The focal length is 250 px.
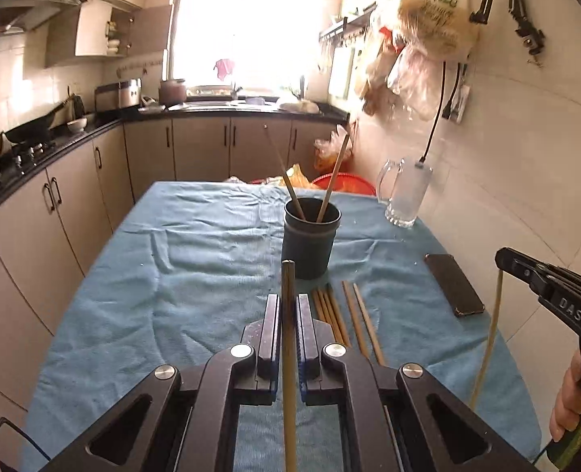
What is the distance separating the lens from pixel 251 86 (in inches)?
70.22

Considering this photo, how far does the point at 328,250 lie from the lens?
0.366 metres

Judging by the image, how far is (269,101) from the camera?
1728mm

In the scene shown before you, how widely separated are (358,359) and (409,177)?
21.08 inches

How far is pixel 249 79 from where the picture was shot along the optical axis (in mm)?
1748

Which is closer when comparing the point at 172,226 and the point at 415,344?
the point at 415,344

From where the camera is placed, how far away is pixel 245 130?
1.397 m

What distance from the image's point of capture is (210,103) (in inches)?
60.14

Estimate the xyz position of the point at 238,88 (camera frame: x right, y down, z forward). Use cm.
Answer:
(-38.6, -109.7, 158.4)

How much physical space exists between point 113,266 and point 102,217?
1.148 metres

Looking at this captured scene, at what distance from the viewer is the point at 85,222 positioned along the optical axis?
970 mm

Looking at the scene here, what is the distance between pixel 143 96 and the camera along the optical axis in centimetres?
155.0

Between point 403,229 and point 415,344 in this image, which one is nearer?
point 415,344

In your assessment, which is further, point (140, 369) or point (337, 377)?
point (140, 369)

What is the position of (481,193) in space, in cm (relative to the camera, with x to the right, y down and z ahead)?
(49.5, -11.0, 49.9)

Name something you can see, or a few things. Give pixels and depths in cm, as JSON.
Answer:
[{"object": "tabletop", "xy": [193, 275], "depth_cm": 35.4}, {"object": "dark holder cup", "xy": [310, 243], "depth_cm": 34.3}]

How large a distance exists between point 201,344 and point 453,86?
2.859 feet

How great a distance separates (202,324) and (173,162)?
1.459m
